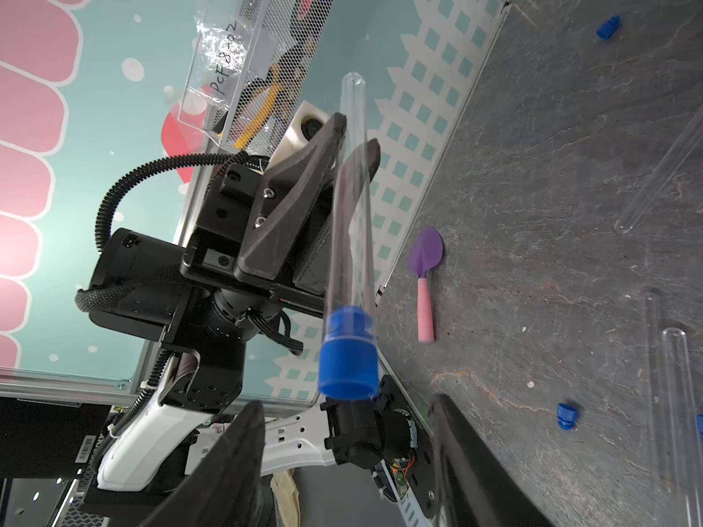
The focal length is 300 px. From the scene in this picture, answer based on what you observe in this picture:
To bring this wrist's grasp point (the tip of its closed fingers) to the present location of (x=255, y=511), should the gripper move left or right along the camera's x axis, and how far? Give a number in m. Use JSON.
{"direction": "left", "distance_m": 0.025}

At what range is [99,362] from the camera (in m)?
0.598

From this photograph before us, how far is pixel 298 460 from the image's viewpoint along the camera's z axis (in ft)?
1.276

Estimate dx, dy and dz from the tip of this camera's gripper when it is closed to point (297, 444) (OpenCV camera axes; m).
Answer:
(-0.071, 0.175, 0.300)

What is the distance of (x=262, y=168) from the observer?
0.192m

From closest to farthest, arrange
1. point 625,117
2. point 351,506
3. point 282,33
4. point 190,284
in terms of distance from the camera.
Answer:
point 190,284 → point 625,117 → point 282,33 → point 351,506

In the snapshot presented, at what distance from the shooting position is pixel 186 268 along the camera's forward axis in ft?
0.554

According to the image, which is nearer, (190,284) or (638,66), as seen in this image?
(190,284)

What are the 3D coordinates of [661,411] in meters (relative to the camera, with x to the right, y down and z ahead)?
(0.263, 0.117, 0.259)

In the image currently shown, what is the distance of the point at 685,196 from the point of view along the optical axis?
10.98 inches

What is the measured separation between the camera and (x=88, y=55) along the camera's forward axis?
0.437 metres

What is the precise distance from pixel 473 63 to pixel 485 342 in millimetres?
567

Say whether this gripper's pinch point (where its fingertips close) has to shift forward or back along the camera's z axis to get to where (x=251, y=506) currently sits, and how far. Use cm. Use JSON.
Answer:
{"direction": "back", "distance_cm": 2.0}

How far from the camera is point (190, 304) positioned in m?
0.223

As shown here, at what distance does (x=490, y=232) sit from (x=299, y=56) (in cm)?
37.2

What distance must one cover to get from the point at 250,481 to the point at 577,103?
51.5 cm

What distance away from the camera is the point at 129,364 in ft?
2.029

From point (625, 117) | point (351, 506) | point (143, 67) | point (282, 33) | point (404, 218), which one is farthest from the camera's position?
point (404, 218)

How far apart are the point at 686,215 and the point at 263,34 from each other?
500 millimetres

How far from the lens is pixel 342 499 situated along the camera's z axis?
60.3 centimetres

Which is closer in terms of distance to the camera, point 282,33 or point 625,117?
point 625,117

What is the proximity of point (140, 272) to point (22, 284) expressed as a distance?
53.9 cm

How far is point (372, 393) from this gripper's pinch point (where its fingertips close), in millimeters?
28

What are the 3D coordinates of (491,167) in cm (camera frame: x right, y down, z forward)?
(23.1, -14.8, 48.7)

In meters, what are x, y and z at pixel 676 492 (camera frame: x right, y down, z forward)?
(0.256, 0.168, 0.243)

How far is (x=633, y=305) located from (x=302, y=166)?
340mm

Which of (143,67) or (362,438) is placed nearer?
(362,438)
